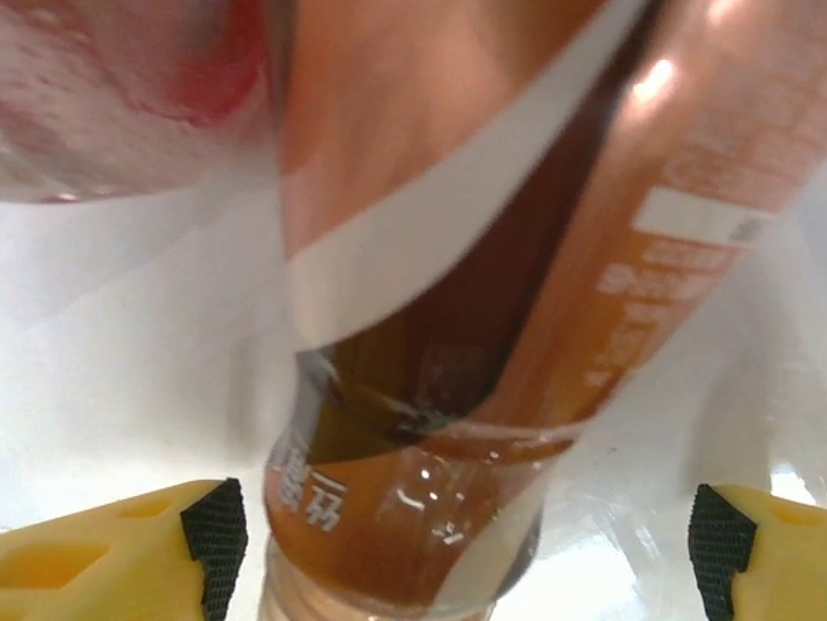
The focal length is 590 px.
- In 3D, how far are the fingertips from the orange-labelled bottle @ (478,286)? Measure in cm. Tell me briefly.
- approx 5.0 cm
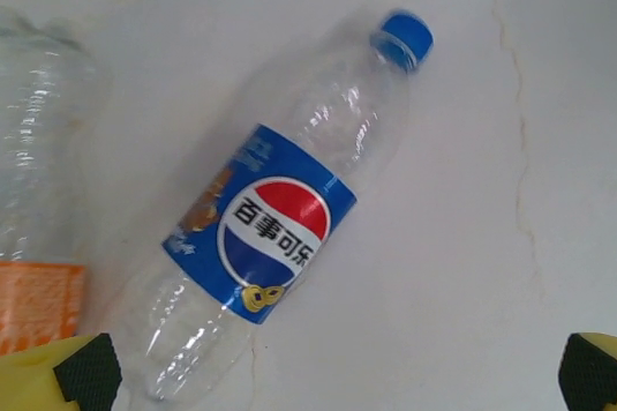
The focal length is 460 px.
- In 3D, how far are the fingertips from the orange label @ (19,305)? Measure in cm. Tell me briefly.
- approx 17.4 cm
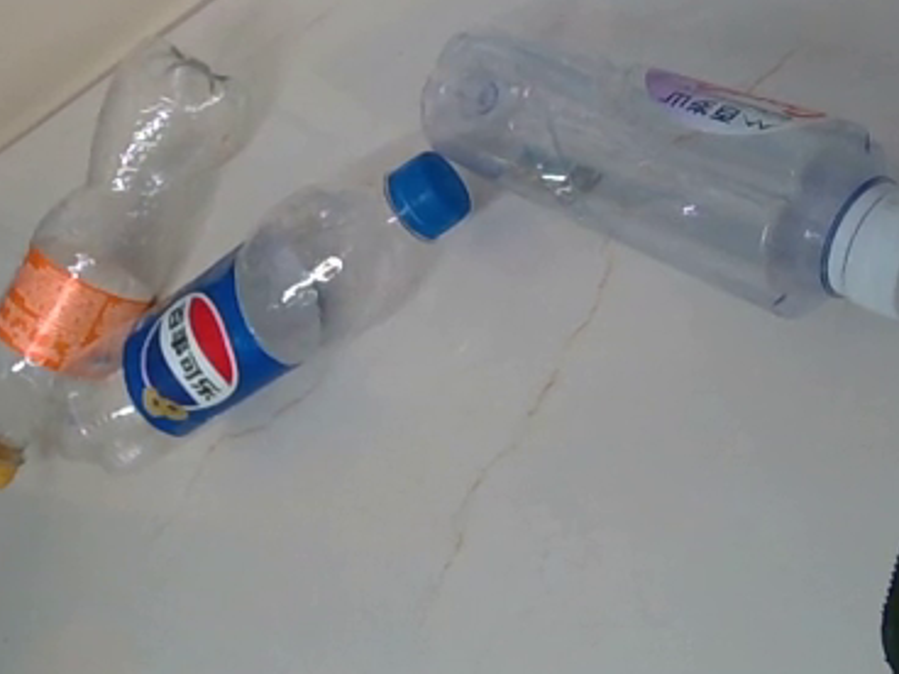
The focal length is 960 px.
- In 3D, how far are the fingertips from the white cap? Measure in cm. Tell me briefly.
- approx 18.1 cm
